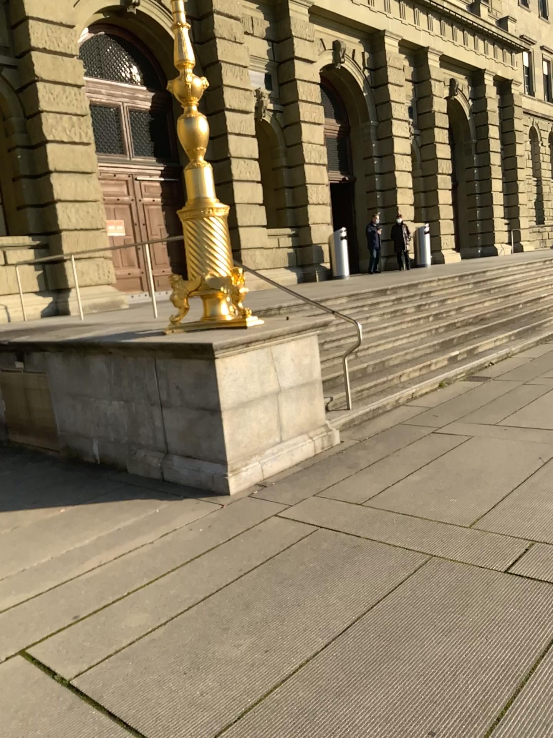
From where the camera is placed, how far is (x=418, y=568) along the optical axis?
3062 millimetres

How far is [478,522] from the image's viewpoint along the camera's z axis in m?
3.50

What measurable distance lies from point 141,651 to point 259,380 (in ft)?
8.42

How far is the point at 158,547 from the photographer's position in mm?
3648

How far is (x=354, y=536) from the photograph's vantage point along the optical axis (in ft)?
11.6

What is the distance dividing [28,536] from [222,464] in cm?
140

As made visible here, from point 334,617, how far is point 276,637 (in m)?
0.28

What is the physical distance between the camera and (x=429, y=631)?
8.30 feet

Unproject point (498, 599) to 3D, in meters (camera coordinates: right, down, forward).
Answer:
(0.97, 1.04, 2.70)

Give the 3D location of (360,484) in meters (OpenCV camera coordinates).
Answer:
(0.60, 0.87, 4.35)

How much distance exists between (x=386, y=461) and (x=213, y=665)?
2.57 meters

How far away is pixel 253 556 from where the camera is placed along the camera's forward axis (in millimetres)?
3404

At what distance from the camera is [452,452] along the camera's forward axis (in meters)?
4.70

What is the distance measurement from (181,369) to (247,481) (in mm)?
1010

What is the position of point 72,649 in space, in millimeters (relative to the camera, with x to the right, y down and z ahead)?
(-886, 1253, 2693)

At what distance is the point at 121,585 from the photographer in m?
3.23

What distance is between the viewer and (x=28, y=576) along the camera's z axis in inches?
134
